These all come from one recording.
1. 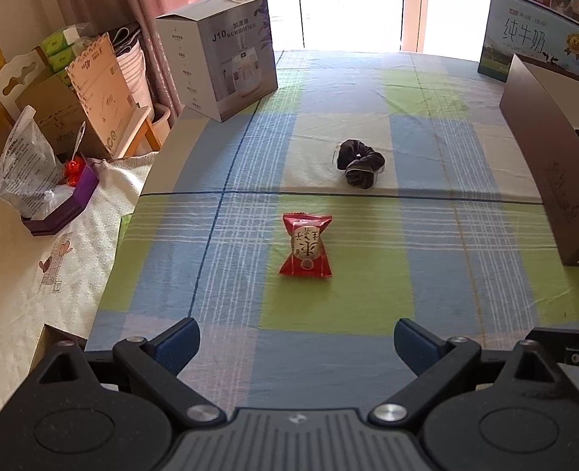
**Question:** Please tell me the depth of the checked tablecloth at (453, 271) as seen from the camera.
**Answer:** 296 mm or so.

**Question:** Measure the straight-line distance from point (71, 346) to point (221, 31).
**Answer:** 434 mm or so.

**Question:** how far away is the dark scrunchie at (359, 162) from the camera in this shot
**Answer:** Roughly 343 mm.

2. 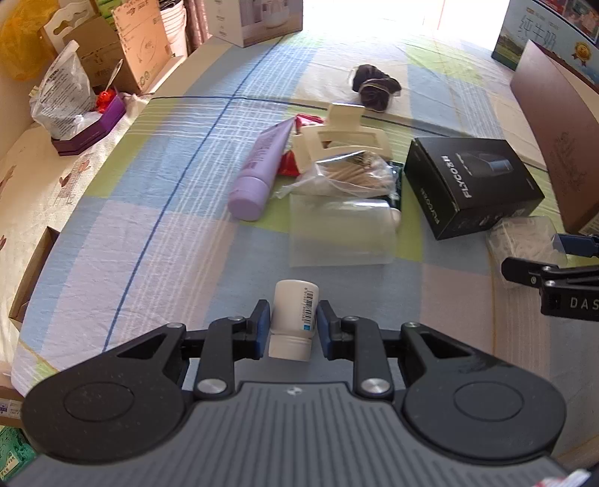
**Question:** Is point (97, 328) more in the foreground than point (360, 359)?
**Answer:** Nope

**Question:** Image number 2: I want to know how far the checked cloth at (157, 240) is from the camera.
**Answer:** It's 208 mm away.

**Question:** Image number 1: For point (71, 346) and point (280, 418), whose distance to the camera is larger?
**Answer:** Point (71, 346), I'd say.

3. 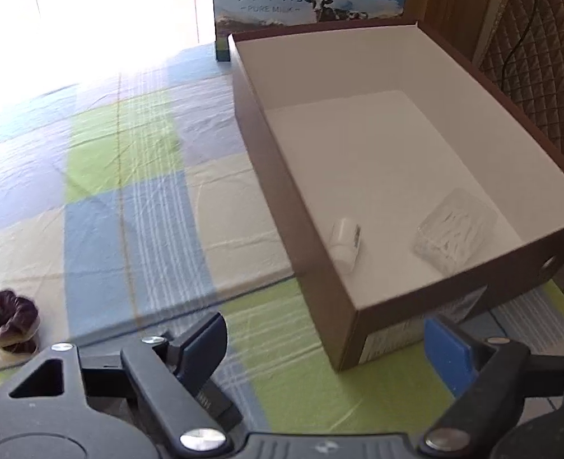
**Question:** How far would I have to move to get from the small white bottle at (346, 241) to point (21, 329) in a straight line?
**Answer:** I'd say 298 mm.

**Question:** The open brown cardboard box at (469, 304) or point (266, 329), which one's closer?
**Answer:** The open brown cardboard box at (469, 304).

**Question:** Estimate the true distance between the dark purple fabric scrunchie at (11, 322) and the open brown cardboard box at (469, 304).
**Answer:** Around 378 mm.

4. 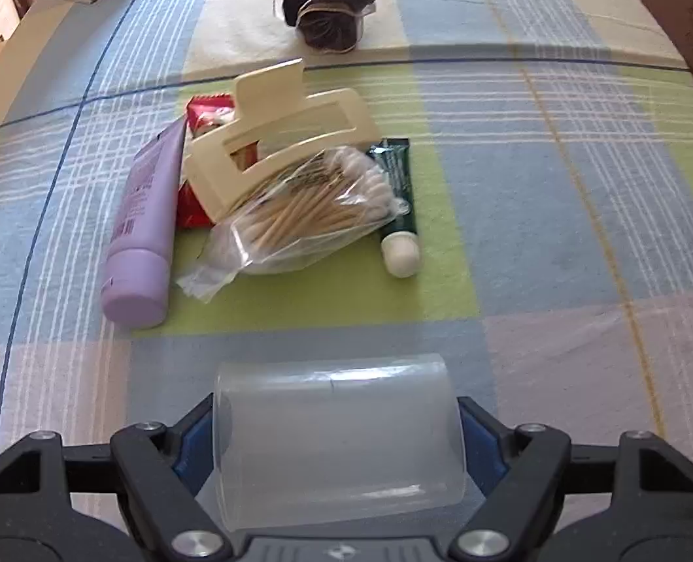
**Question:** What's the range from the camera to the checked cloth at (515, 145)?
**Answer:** Roughly 236 mm from the viewpoint.

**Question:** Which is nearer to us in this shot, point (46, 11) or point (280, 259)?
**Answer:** Point (280, 259) sits closer.

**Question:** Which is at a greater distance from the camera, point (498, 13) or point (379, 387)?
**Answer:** Point (498, 13) is further.

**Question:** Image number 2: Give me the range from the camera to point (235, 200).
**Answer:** The depth is 198 mm.

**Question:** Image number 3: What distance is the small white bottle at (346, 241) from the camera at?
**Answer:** It's roughly 366 mm from the lens.

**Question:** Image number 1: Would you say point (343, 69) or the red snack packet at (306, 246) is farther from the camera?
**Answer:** Looks like point (343, 69).

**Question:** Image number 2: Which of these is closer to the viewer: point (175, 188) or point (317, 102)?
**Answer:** Point (175, 188), it seems.

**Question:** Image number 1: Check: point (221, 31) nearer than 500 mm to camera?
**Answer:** Yep

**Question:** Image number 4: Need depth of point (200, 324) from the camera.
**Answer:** It's 194 mm away.

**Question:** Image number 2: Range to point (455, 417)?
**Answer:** The depth is 44 mm.

